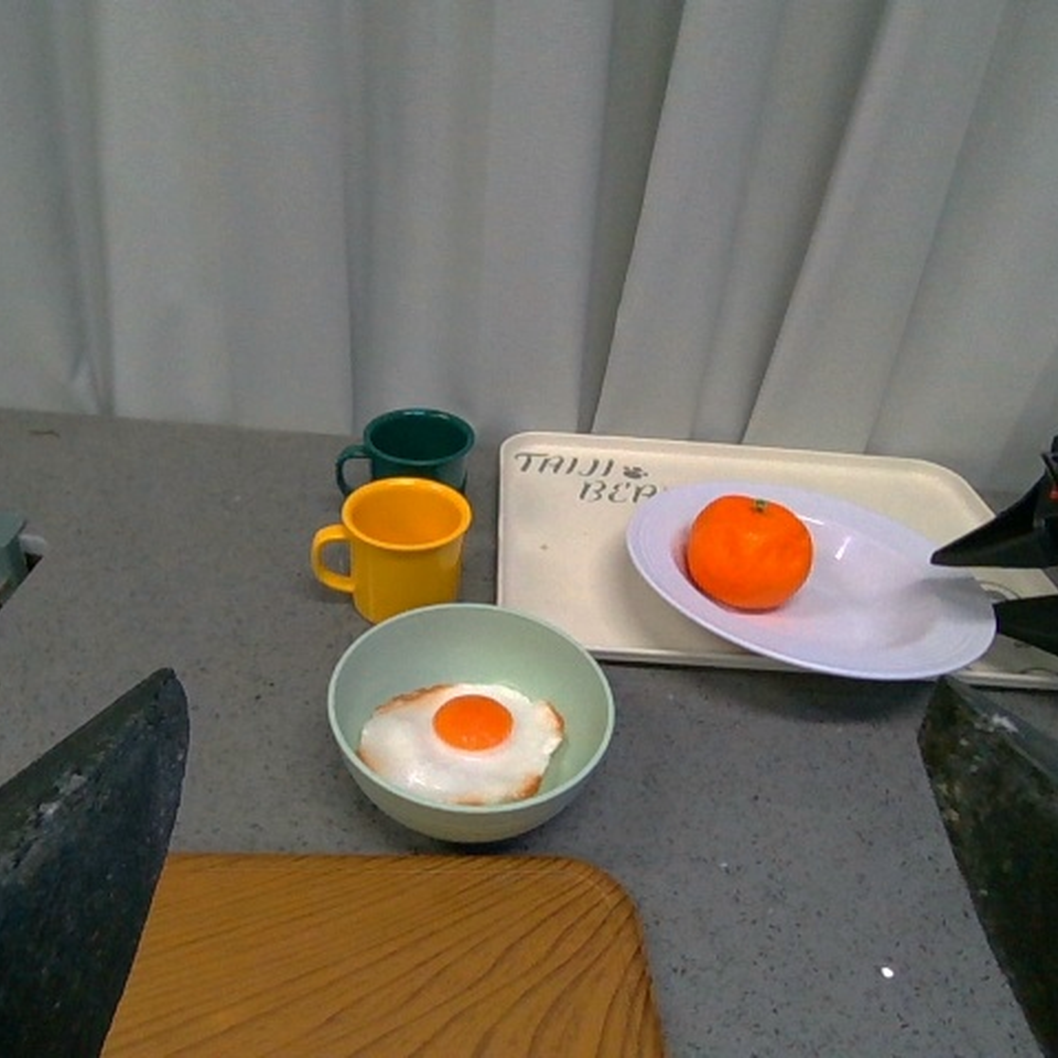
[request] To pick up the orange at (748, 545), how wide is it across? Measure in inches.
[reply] 2.8 inches.
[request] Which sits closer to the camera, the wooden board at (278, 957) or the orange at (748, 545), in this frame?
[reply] The wooden board.
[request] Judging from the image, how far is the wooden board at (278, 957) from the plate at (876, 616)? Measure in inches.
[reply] 16.7 inches.
